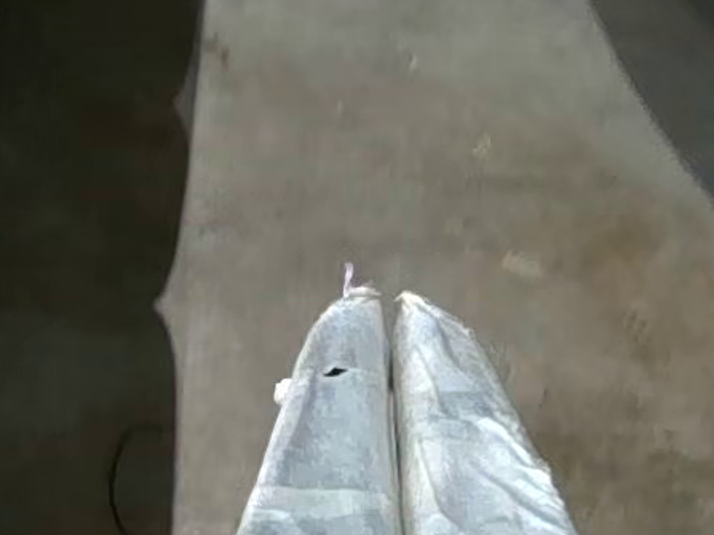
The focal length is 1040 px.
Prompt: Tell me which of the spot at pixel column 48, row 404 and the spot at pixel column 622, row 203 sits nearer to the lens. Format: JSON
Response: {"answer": "spot at pixel column 48, row 404"}

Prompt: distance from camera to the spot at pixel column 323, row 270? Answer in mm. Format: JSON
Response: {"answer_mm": 725}

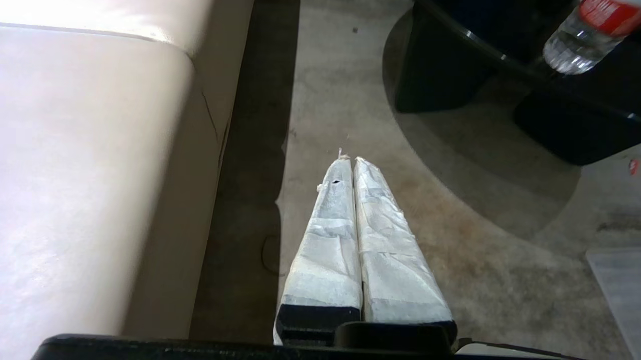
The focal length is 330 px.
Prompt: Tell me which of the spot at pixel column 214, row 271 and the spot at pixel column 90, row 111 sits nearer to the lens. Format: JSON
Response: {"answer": "spot at pixel column 90, row 111"}

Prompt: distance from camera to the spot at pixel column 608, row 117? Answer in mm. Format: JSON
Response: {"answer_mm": 396}

